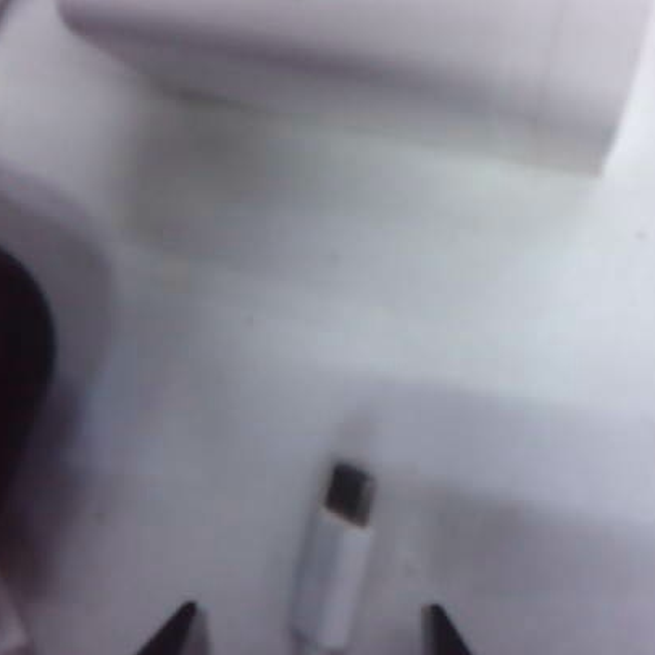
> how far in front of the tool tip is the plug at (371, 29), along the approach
It's 0.8 in.
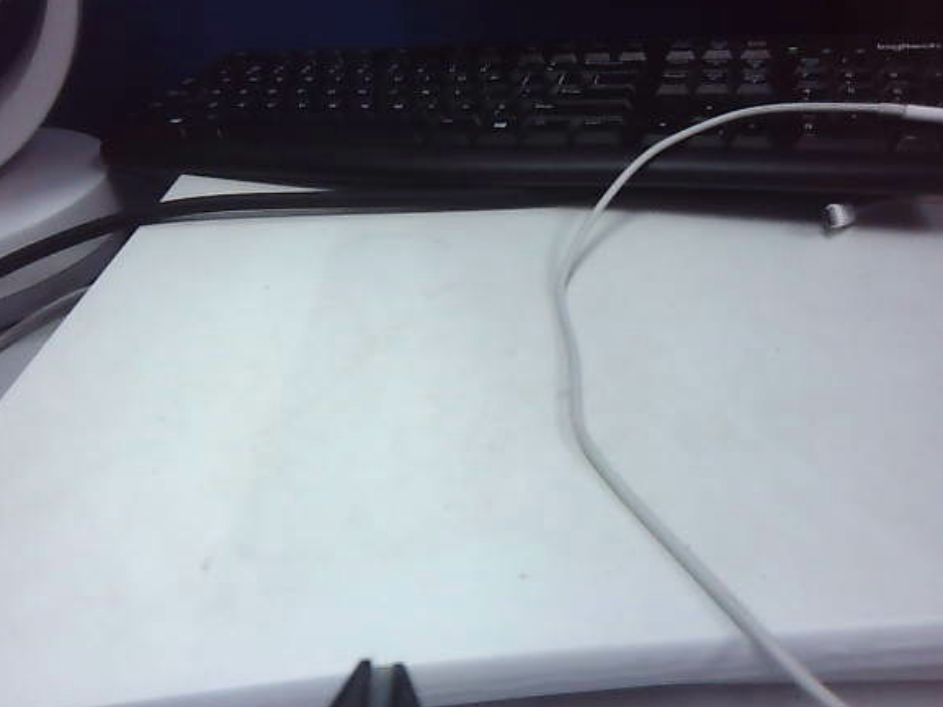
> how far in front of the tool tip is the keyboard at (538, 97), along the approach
It's 13.2 in.
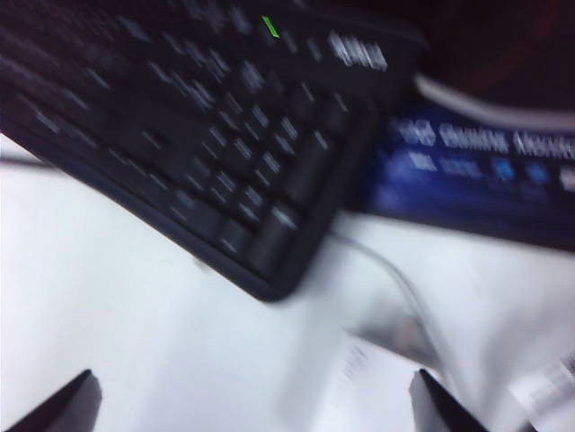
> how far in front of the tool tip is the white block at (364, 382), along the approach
It's 2.0 in.
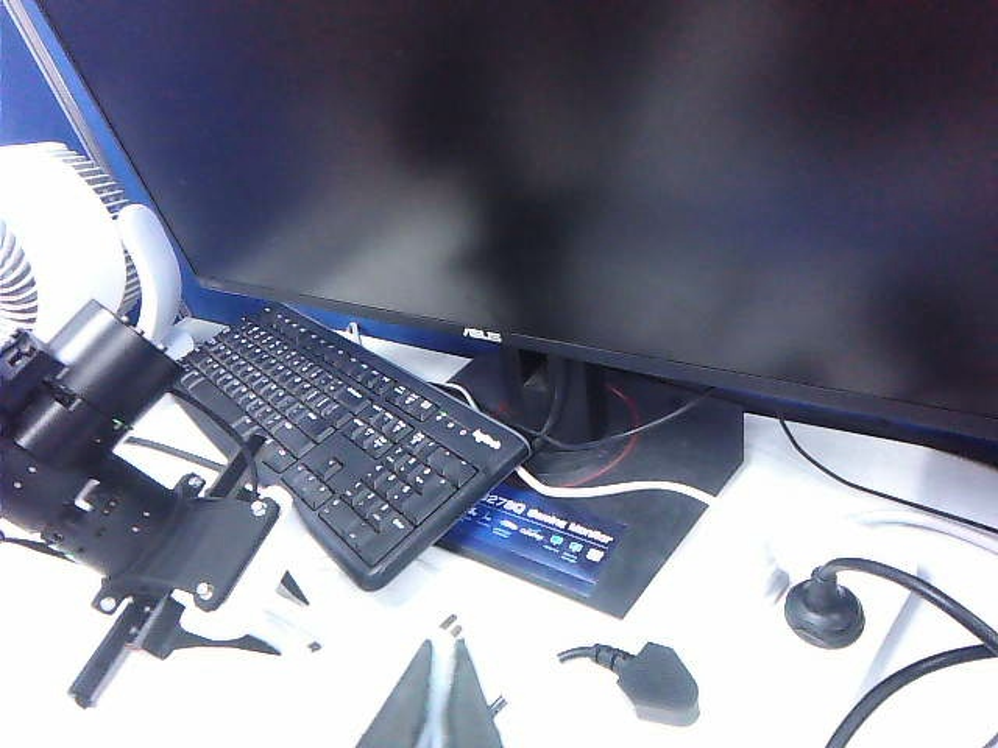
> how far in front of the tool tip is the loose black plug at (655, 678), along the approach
It's 6.1 in.
